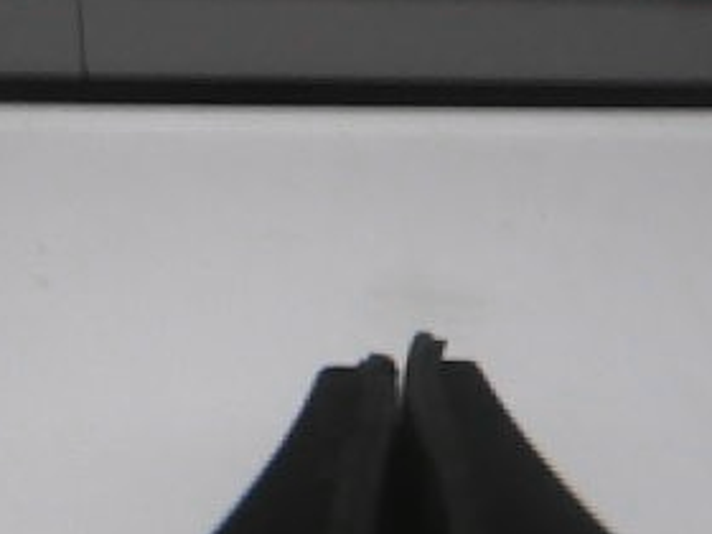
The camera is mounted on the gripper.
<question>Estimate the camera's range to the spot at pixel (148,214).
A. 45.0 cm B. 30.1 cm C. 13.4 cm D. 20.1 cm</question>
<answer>A</answer>
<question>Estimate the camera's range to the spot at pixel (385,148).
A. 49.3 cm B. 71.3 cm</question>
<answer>A</answer>
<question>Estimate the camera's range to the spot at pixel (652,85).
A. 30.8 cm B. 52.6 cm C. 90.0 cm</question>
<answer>B</answer>
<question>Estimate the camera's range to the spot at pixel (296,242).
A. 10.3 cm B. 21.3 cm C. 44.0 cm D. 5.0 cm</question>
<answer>C</answer>
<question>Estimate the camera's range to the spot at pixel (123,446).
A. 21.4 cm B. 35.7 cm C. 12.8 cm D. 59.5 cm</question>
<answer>B</answer>
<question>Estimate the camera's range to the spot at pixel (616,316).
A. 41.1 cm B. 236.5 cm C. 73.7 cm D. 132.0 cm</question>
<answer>A</answer>
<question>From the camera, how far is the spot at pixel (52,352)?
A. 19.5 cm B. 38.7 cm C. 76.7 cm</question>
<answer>B</answer>
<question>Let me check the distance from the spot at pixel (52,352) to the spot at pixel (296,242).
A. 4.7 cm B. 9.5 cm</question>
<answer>B</answer>
